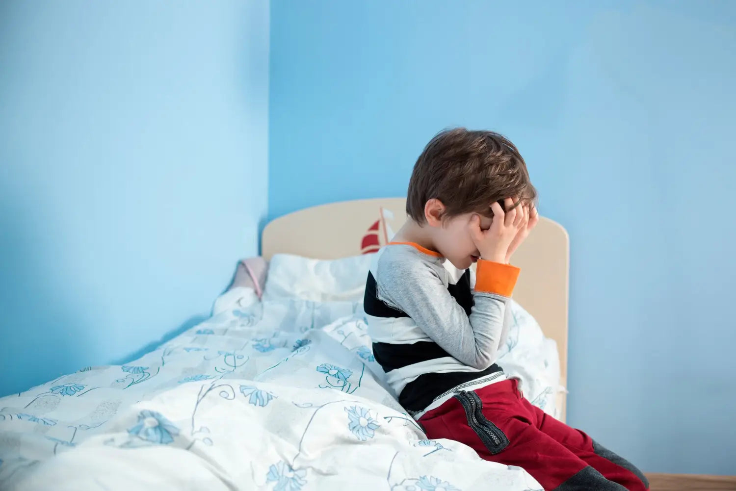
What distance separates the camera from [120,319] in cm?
127

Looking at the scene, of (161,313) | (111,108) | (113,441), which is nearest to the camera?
(113,441)

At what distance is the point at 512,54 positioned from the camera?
1.92 m

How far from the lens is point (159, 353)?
4.19 ft

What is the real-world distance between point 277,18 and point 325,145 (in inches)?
20.4

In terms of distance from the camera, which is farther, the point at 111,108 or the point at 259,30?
the point at 259,30

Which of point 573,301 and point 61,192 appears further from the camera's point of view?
point 573,301

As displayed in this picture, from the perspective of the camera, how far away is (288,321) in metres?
1.62

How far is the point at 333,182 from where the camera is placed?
209 centimetres

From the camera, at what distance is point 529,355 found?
1375 mm

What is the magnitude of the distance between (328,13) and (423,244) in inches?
54.0

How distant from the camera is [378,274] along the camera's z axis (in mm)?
991

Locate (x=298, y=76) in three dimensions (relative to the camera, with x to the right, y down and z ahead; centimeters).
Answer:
(-26, -64, 211)

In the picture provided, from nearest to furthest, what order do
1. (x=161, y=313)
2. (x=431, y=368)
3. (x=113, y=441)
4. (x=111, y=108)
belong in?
1. (x=113, y=441)
2. (x=431, y=368)
3. (x=111, y=108)
4. (x=161, y=313)

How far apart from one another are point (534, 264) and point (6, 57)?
1.49 meters

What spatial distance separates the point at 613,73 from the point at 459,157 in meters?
1.21

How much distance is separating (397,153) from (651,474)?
1386mm

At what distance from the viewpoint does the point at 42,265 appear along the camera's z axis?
1033 mm

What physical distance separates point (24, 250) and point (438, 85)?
56.8 inches

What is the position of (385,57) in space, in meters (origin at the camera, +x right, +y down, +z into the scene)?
(0.06, -0.68, 2.03)

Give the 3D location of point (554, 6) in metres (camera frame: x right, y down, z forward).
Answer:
(0.63, -0.81, 1.89)

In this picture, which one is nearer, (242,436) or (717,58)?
(242,436)

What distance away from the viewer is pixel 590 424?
1906 mm
